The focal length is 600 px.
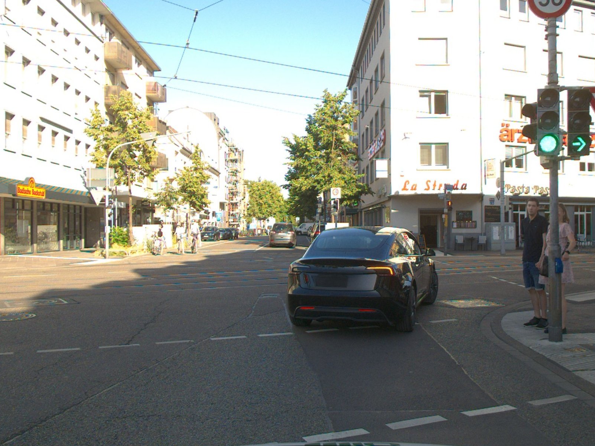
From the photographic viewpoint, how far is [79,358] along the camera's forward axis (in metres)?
6.81

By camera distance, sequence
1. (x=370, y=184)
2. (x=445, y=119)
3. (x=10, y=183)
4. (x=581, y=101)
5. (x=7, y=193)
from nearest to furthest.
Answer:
(x=581, y=101), (x=7, y=193), (x=10, y=183), (x=445, y=119), (x=370, y=184)

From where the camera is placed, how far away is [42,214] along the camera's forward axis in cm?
3958

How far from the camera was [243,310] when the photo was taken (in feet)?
33.8

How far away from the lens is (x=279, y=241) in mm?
41887

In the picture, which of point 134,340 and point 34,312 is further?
point 34,312

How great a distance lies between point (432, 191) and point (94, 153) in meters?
20.0

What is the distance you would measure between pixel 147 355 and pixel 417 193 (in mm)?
29456

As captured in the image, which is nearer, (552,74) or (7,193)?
(552,74)

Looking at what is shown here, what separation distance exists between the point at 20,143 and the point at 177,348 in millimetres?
27055

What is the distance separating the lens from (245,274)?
17627 mm

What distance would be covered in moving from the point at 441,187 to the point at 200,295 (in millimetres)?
26771

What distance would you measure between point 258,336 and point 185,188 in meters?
50.7

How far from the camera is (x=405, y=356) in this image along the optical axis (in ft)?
22.1

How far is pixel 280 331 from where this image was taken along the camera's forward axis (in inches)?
333

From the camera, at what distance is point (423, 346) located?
24.2ft

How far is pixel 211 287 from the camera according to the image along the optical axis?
46.8 feet

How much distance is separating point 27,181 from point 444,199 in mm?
23067

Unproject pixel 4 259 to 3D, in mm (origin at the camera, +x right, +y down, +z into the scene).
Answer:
(-12754, 1540, 26661)

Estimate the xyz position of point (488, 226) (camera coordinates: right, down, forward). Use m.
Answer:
(11.78, 0.22, 36.53)

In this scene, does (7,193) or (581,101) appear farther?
(7,193)

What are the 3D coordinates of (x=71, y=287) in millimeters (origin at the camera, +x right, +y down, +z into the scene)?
(-5297, 1456, 14333)

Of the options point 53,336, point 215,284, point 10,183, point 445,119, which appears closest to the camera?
point 53,336
